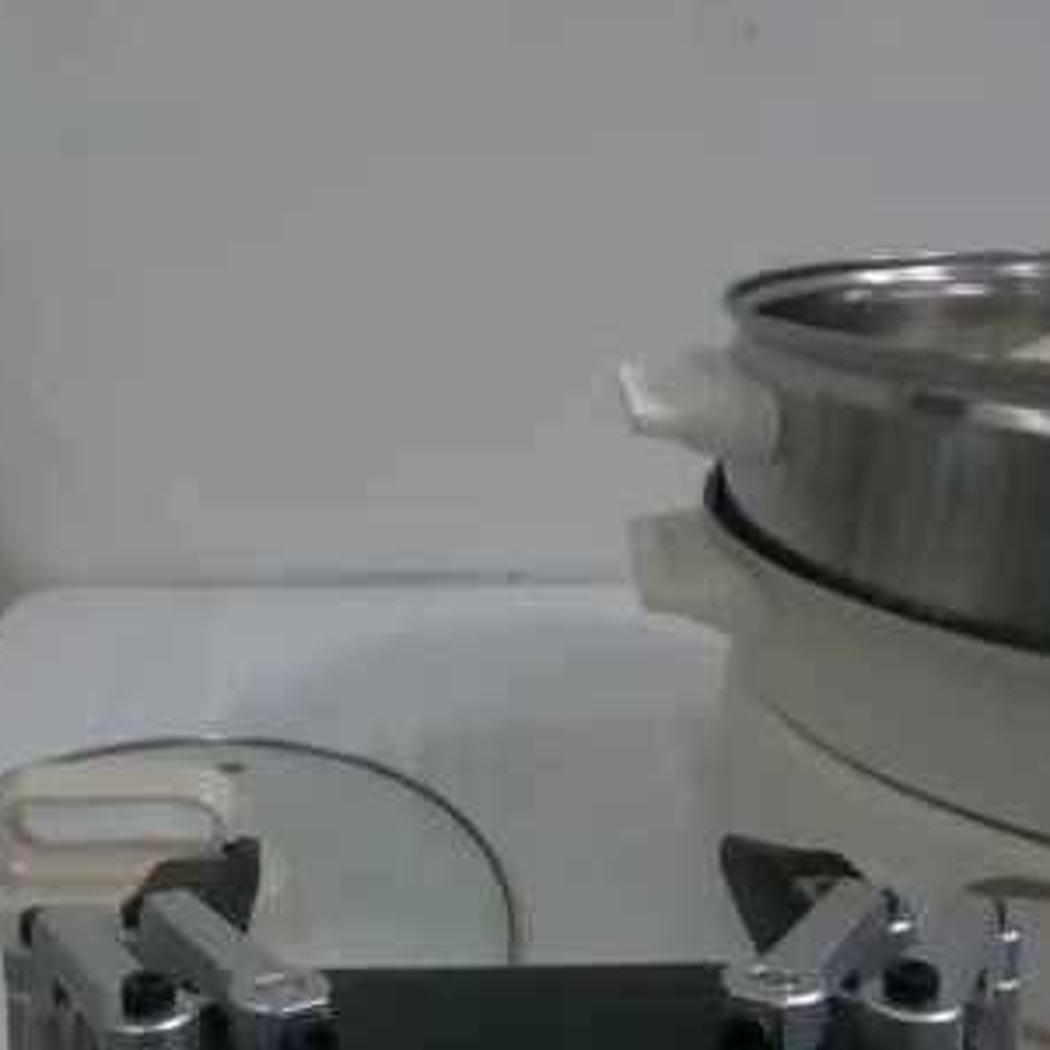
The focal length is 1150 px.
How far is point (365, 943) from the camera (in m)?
0.420
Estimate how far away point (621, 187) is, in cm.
66.2
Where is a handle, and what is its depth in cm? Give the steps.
Location: (698, 404)
Endpoints: (624, 406), (775, 406)
Apparent span = 775 − 624 = 151 px
Actual span ≈ 4.7 cm
Depth = focal length × actual span ÷ apparent span = 1150 × 4.7 ÷ 151 = 35.8 cm
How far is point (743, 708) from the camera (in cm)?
41.0
